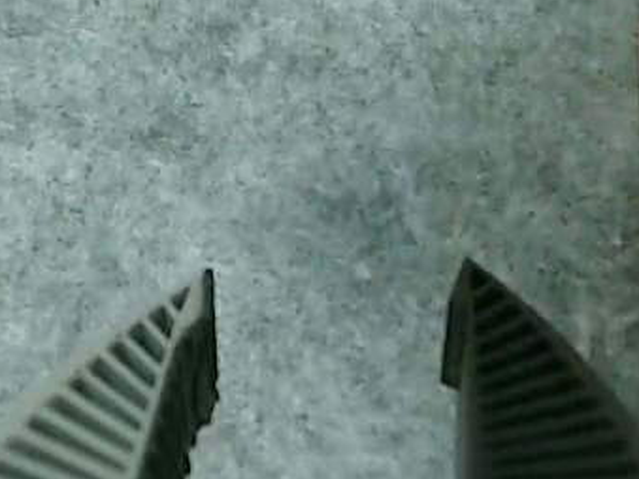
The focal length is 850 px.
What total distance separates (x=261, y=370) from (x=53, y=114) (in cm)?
7.0

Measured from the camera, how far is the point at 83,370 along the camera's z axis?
10.3 centimetres

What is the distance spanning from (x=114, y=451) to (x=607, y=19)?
0.479 feet

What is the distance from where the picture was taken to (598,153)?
18.6cm

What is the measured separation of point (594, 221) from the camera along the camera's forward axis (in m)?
0.19

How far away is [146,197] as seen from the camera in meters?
0.18

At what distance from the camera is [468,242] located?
0.18 meters

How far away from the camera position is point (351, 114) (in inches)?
7.24

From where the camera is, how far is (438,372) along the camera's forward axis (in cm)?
18.5

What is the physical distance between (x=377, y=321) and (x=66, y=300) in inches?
2.61

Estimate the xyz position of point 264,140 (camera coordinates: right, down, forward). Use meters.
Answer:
(-0.012, -0.021, 0.183)

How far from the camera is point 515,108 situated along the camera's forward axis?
186 mm

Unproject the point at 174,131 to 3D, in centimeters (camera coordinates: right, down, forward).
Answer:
(-3.1, -2.3, 18.1)

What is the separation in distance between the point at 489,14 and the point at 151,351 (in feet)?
0.38

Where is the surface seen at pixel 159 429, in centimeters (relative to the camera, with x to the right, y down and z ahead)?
(-1.8, 2.1, 9.8)

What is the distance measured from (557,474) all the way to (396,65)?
113 mm

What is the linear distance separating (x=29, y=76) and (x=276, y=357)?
8.0 cm

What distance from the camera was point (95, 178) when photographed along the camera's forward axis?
0.18 meters
